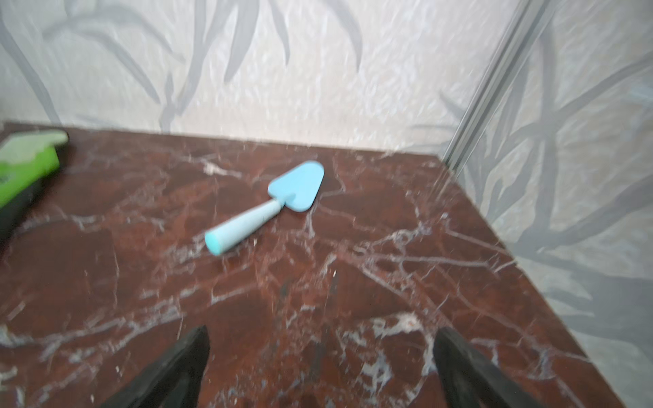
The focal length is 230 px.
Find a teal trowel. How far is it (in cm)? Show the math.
Pixel: (293, 189)
Endpoints: (205, 242), (323, 176)
Span in pixels = √((323 - 205)² + (242 - 176)²) = 135 px
Actual span ≈ 18.3 cm
Depth = focal length · actual span / span in pixels = 230 · 18.3 / 135 = 31.2 cm
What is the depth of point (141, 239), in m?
0.267
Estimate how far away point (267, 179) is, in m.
0.371
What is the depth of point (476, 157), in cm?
45.9
